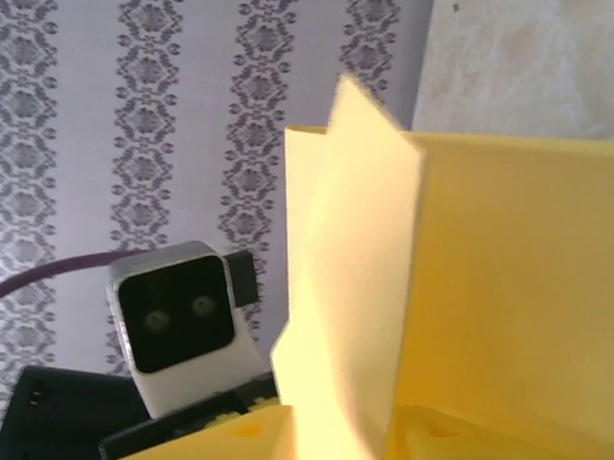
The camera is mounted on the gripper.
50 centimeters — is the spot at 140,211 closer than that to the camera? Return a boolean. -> False
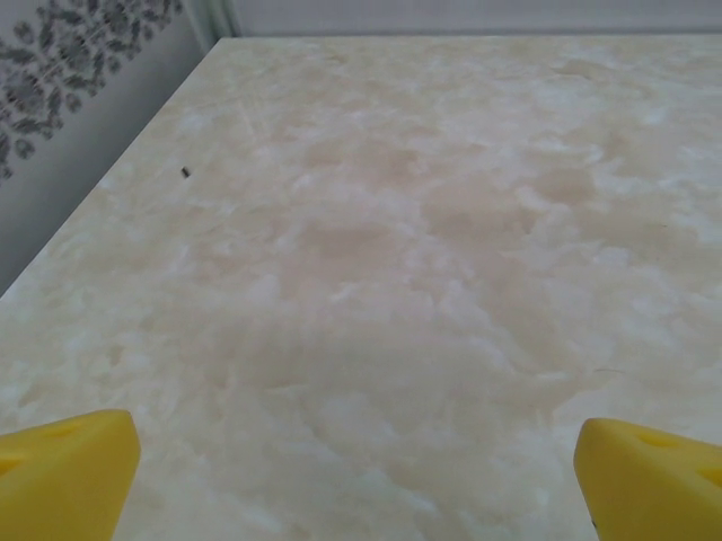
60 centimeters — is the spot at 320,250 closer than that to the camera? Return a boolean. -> True
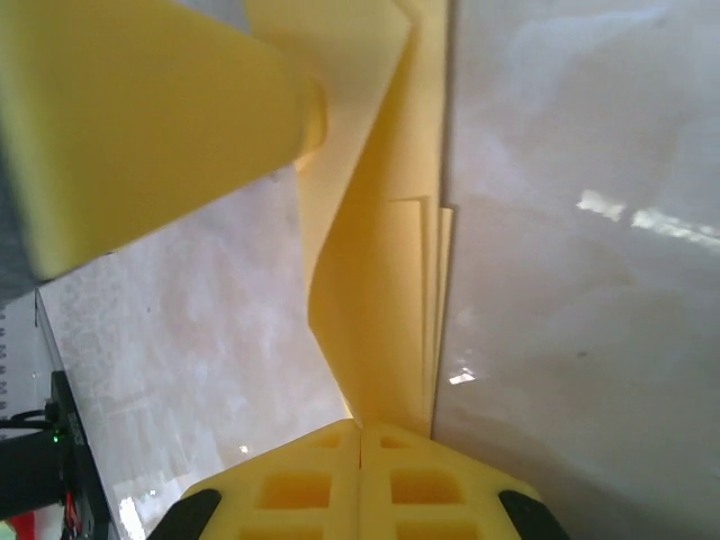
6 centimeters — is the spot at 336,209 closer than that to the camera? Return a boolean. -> False
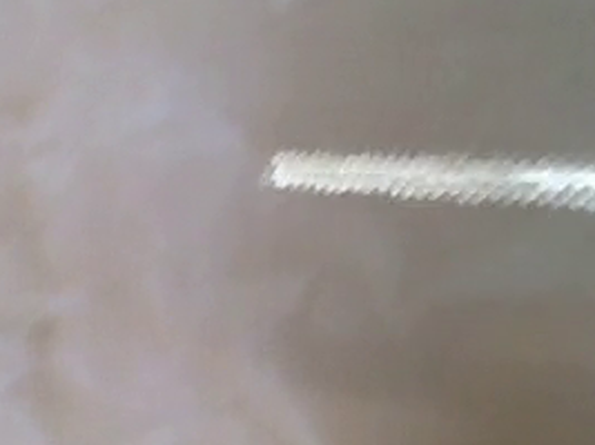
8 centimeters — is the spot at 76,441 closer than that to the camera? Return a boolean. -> False
